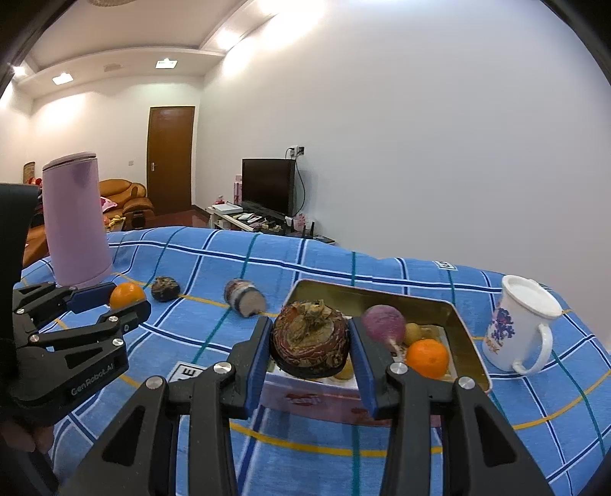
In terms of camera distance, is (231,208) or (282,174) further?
(231,208)

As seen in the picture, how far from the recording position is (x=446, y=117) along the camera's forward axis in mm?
879

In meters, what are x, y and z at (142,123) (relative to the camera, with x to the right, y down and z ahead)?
(-2.902, -2.451, 2.788)

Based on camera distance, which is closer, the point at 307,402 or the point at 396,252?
the point at 307,402

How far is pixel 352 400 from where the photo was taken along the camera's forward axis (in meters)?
0.15

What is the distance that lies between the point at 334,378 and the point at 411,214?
1196 millimetres

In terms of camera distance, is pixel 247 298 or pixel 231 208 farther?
pixel 231 208

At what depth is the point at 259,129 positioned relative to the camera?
6.824 ft

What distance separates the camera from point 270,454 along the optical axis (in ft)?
0.42

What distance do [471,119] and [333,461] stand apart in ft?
4.37

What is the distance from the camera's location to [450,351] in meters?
0.23

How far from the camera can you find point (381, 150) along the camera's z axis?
4.037 ft

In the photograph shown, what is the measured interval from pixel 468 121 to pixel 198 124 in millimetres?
4254

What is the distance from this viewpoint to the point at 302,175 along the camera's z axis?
176.4cm

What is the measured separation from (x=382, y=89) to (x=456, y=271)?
4.373 feet

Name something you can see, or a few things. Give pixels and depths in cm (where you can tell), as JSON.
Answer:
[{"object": "white printed label", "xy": [187, 372]}, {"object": "white flowered mug", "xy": [517, 327]}, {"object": "tin", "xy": [465, 343], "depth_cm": 19.9}, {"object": "dark brown dried fruit", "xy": [310, 339], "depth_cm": 10.3}, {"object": "purple fruit", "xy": [383, 324], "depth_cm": 21.9}]

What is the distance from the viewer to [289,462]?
12.3cm

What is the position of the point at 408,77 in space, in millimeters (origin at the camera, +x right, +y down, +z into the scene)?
(576, -1063, 932)
